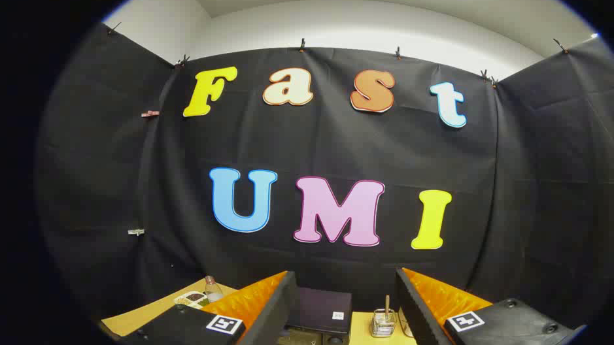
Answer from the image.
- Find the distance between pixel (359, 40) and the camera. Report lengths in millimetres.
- around 825 mm
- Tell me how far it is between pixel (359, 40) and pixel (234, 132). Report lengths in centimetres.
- around 78.2 cm
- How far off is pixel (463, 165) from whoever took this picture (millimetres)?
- around 684 mm
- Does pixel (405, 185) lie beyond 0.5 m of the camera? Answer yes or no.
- yes
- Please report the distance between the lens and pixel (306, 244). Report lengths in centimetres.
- around 79.4 cm
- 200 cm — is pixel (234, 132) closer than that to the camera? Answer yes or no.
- yes
